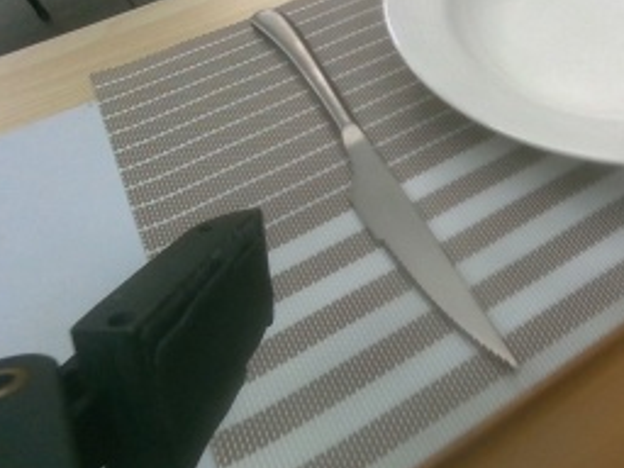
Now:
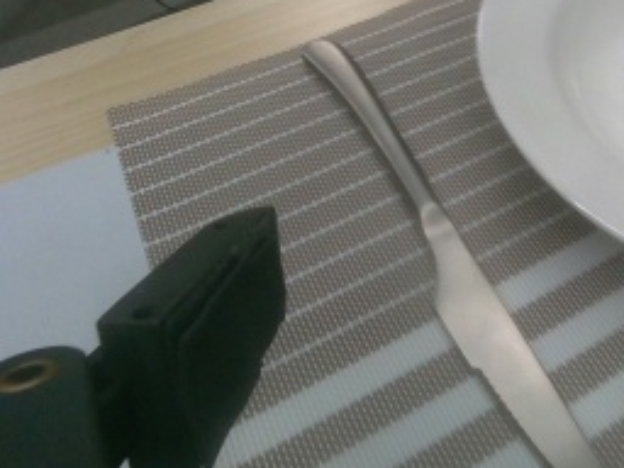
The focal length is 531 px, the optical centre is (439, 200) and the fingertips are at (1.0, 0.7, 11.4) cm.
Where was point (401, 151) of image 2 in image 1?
[330, 90]
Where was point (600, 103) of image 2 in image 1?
[493, 40]
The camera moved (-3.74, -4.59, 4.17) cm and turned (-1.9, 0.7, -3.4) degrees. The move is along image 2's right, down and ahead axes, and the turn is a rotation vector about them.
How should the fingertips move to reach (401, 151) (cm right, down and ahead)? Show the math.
In image 1: (330, 90)
Lens distortion: small
Corrected for the turn = (330, 90) rotated by (1.9, -0.7, 3.4) degrees = (330, 65)
Shift in y = 65 - 151 = -86 px
Pixels from centre = 65 - 200 = -135 px
Depth = (focal length × move down - pixels from centre × move ahead) / shift = (531 × (-4.59) - (-135) × 4.17) / (-86) = (-2437.29 - (-562.95)) / (-86) = -1874.34 / (-86) = 21.8 cm
Right of the camera = (x - centre x) × depth / focal length = (401 - 439) × 21.8 / 531 = -1.6 cm
Down from the camera = (y - centre y) × depth / focal length = (151 - 200) × 21.8 / 531 = -2.0 cm
From the fingertips = (right, down, depth) - fingertips = (-1.6, -2.0, 21.8) - (1.0, 0.7, 11.4) = (-2.6, -2.7, 10.4) cm
Between the fingers? no
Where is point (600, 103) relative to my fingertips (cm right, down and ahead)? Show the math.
In image 1: (493, 40)
Lens distortion: small
Corrected for the turn = (493, 40) rotated by (1.9, -0.7, 3.4) degrees = (497, 24)
Shift in x = 497 - 600 = -103 px
Pixels from centre = 497 - 439 = 58 px
Depth = (focal length × move right - pixels from centre × move ahead) / shift = (531 × (-3.74) - 58 × 4.17) / (-103) = (-1985.94 - 241.86) / (-103) = -2227.8 / (-103) = 21.6 cm
Right of the camera = (x - centre x) × depth / focal length = (600 - 439) × 21.6 / 531 = 6.5 cm
Down from the camera = (y - centre y) × depth / focal length = (103 - 200) × 21.6 / 531 = -3.9 cm
From the fingertips = (right, down, depth) - fingertips = (6.5, -3.9, 21.6) - (1.0, 0.7, 11.4) = (5.5, -4.6, 10.2) cm
Between the fingers? no
